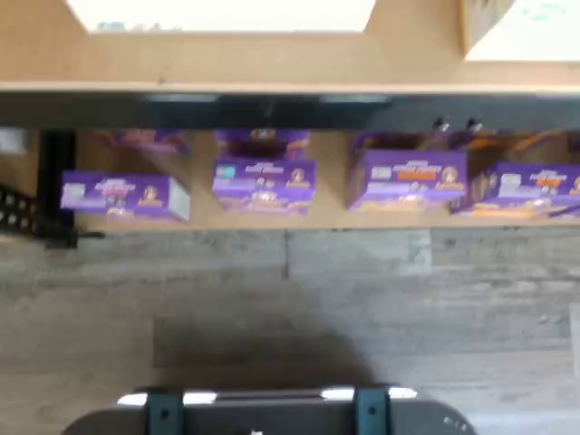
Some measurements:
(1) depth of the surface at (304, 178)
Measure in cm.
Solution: The camera sees the surface at (304, 178) at a depth of 74.2 centimetres.
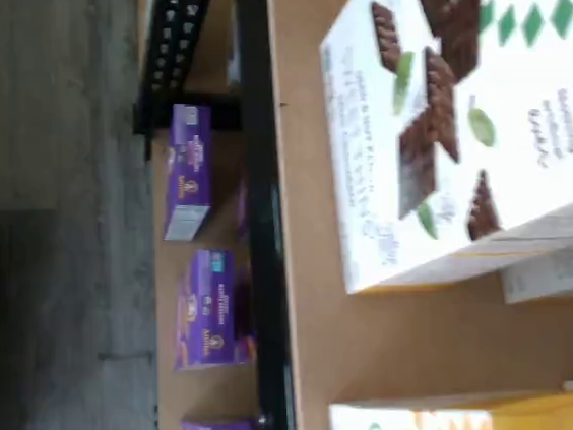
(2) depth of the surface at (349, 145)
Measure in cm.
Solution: The camera sees the surface at (349, 145) at a depth of 30.5 centimetres.
